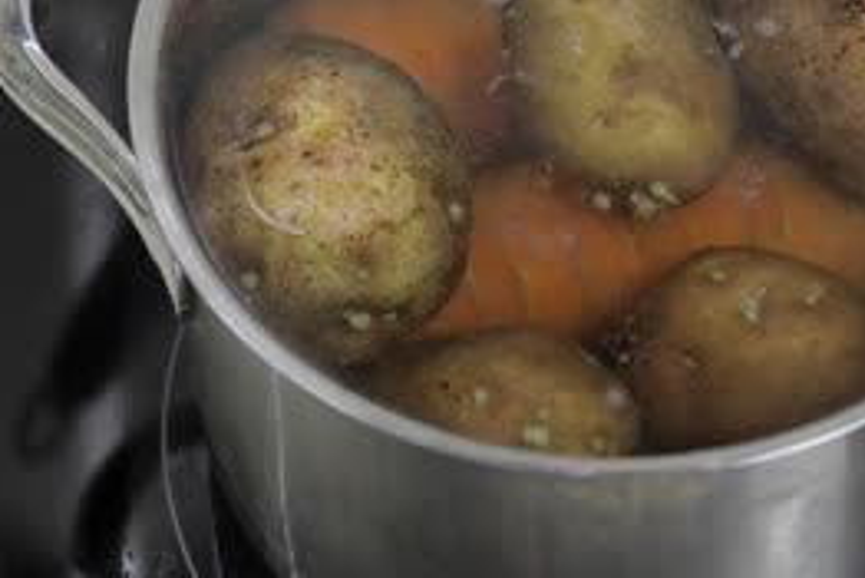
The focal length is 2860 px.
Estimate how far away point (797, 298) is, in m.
0.63
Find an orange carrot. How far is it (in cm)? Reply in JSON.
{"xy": [628, 255], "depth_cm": 64.1}
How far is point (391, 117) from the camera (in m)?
0.63
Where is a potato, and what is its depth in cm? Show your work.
Location: (328, 193)
Opposite edges: (245, 44), (404, 331)
Size in the image = sqrt((404 - 245)**2 + (331 - 44)**2) = 328 px
True size ~ 7.2 cm
Depth = focal length * true size / size in the image = 2860 * 7.2 / 328 = 62.8 cm
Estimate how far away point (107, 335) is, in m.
0.74
